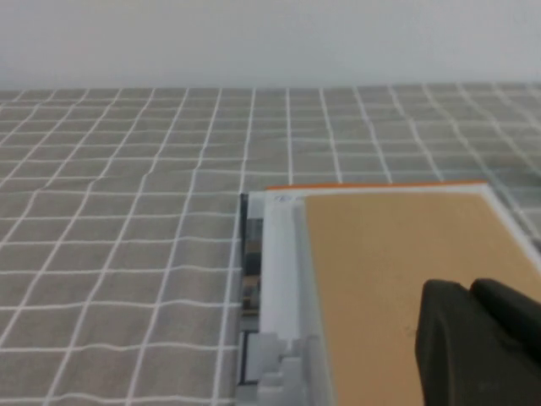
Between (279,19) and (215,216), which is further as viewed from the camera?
(279,19)

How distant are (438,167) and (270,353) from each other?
0.302 meters

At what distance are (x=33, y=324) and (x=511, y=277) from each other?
310 millimetres

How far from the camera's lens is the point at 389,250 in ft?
1.115

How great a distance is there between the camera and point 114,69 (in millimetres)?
754

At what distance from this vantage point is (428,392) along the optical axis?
0.108 meters

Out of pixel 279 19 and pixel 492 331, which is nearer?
pixel 492 331

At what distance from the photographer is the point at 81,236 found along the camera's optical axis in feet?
1.420

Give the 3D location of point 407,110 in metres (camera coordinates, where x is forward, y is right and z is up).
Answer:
(0.644, 0.178, 0.125)

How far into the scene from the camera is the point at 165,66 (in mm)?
745

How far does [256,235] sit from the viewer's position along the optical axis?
1.342ft

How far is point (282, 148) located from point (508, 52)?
0.388 metres

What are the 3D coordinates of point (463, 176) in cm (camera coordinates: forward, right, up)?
(49.4, 19.0, 3.2)

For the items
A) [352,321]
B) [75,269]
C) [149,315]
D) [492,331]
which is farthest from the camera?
[75,269]

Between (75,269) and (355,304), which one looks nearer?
(355,304)

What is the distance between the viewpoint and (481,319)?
3.66 inches

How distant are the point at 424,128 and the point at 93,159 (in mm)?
375

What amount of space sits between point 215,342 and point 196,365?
20 millimetres

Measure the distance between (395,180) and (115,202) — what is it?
0.265 meters

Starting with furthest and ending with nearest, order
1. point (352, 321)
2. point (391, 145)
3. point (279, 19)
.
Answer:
point (279, 19), point (391, 145), point (352, 321)

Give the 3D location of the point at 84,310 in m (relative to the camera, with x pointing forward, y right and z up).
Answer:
(0.354, -0.124, -0.070)

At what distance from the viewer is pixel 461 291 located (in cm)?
10.6

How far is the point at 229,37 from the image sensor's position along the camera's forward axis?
71.5 cm
